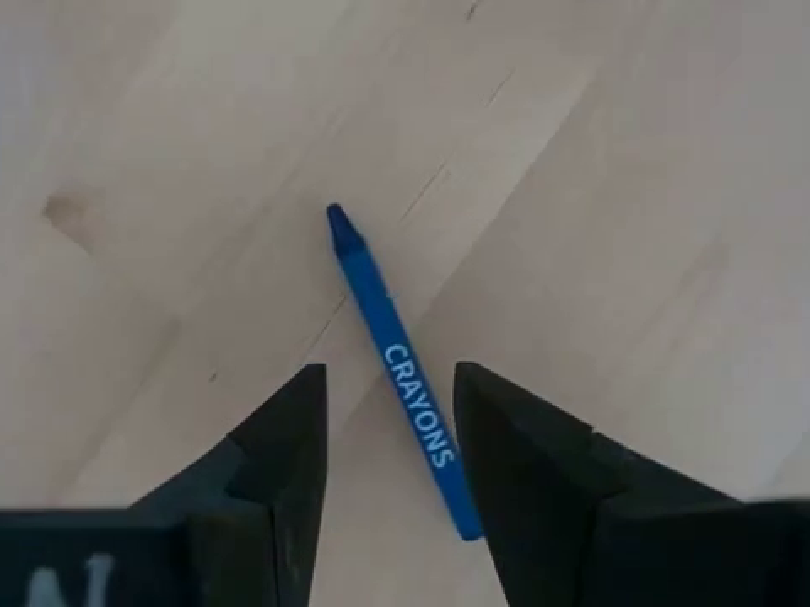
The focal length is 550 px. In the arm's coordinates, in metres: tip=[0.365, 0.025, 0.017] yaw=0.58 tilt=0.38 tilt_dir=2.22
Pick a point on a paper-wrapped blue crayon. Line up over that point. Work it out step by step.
Paper-wrapped blue crayon: at (397, 380)
Spot straight below the gripper: (387, 381)
Gap right in the image ~ 0.003 m
Gap up in the image ~ 0.001 m
Image right, in the arm's axes = (cos(yaw), sin(yaw)) = (cos(0.58), sin(0.58)) = (0.836, 0.548)
Image up, in the arm's axes = (-sin(yaw), cos(yaw)) = (-0.548, 0.836)
Move = gap right * image right + gap up * image up = 0.003 * (0.836, 0.548) + 0.001 * (-0.548, 0.836) = (0.002, 0.002) m
Goal = tip + move = (0.365, 0.025) + (0.002, 0.002) = (0.367, 0.027) m
Length of the move = sqrt(0.002**2 + 0.002**2) = 0.003 m
Lined up before moving (within 0.02 m)? 0.003 < 0.02, so yes
